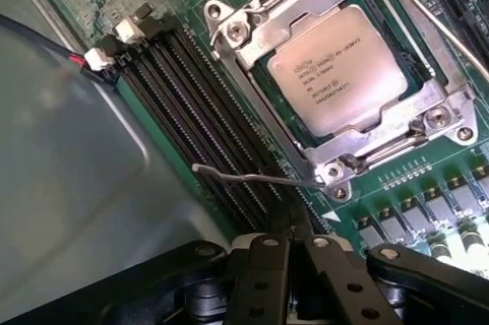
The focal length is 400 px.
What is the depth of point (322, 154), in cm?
16.6
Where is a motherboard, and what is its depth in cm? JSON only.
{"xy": [304, 19], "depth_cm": 15.1}
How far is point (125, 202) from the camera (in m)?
0.163
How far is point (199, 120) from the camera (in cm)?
18.0
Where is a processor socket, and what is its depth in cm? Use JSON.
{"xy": [335, 72], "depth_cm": 15.2}
